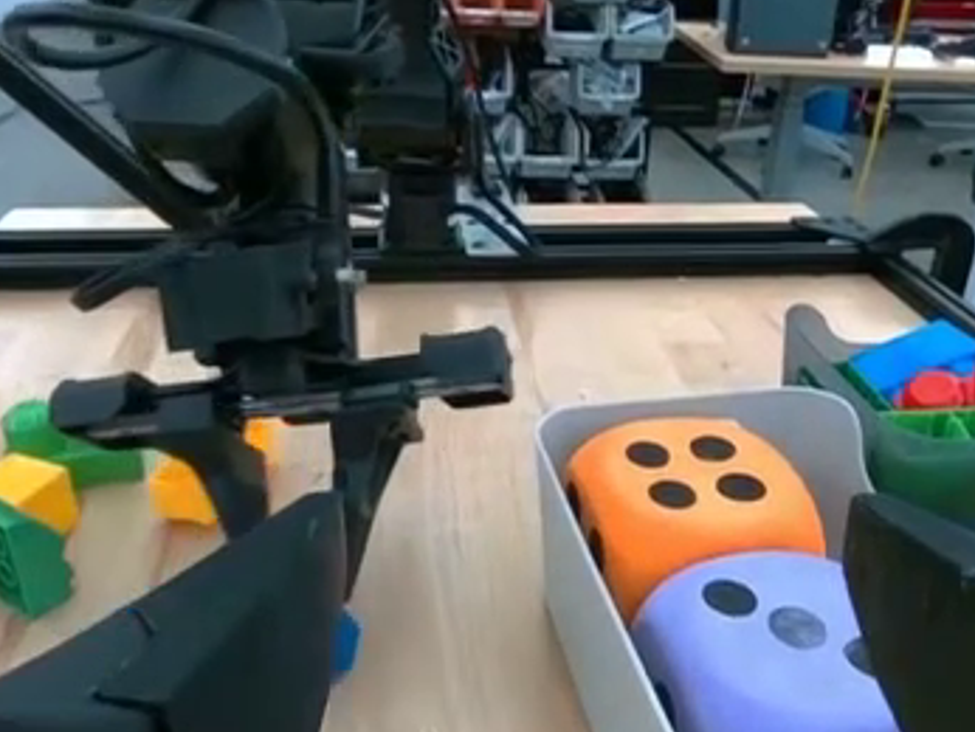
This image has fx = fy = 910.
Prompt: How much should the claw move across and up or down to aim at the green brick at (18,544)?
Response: left by 0.207 meters, down by 0.131 meters

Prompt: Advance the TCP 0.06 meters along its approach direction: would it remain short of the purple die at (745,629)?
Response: yes

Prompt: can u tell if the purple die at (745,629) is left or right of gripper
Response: right

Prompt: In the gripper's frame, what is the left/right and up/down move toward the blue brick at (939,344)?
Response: right by 0.208 meters, down by 0.094 meters

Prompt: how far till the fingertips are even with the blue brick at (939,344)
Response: ~0.350 meters

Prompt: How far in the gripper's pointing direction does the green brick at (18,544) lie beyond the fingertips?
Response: ~0.213 meters

